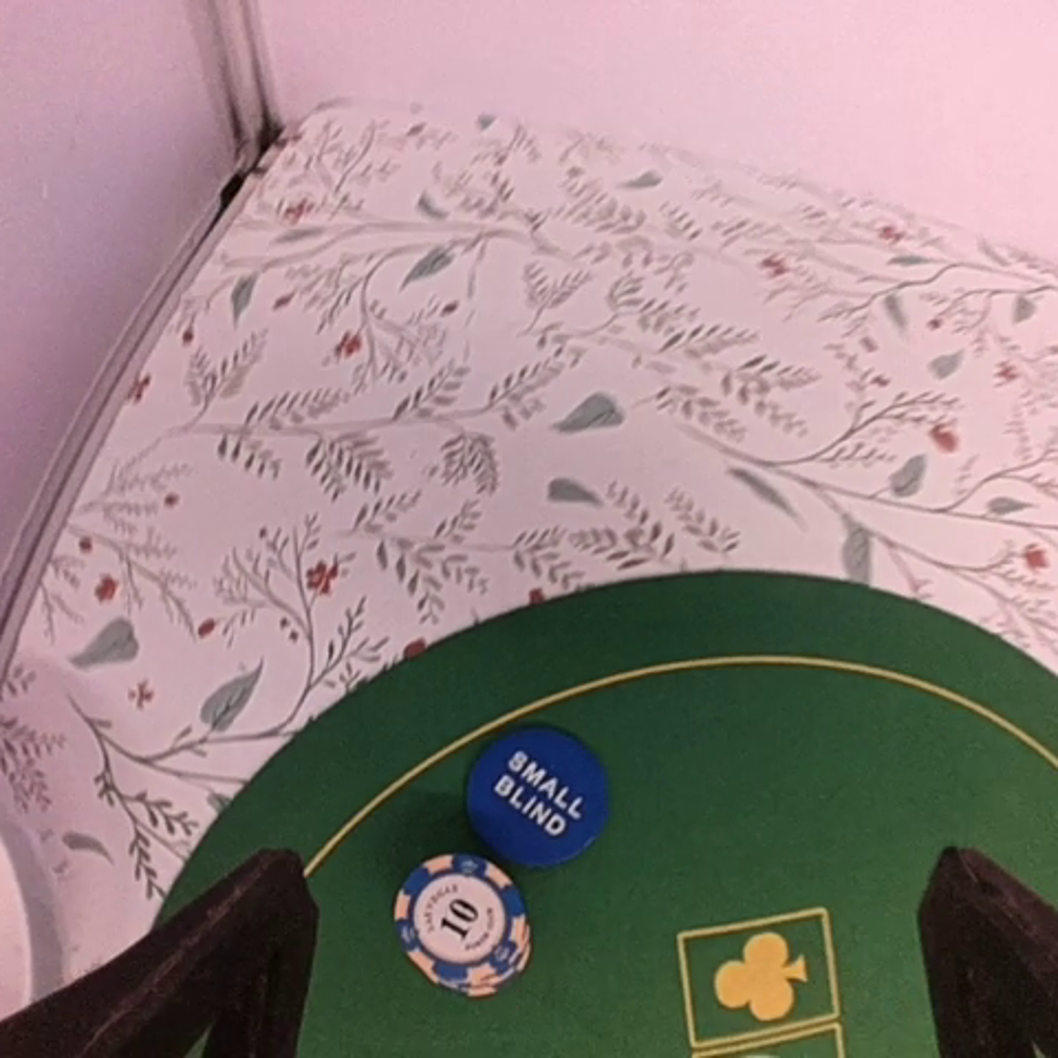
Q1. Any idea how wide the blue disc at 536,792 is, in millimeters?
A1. 48 mm

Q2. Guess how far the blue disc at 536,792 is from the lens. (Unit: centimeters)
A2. 24.7 cm

